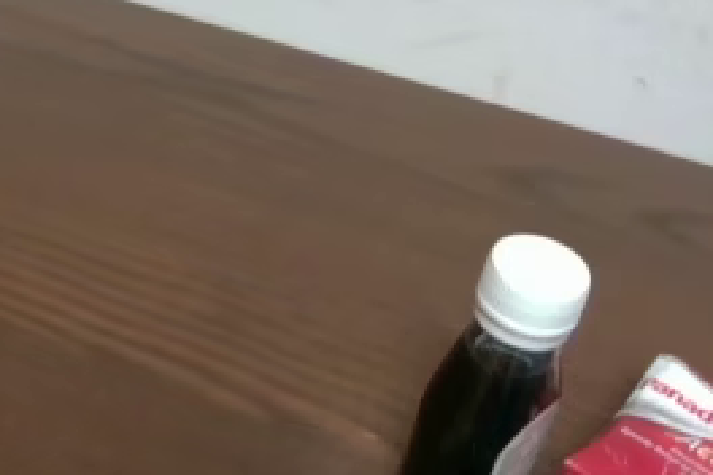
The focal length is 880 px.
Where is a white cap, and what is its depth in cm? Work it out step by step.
Position in the image: (530, 295)
Edges: (514, 346), (550, 239)
Apparent span = √((550 − 514)² + (346 − 239)²) = 113 px
True span ≈ 3.3 cm
Distance = focal length × true span / apparent span = 880 × 3.3 / 113 = 25.7 cm
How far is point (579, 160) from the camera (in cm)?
56.4
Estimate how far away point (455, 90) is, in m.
0.617
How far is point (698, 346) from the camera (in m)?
0.418
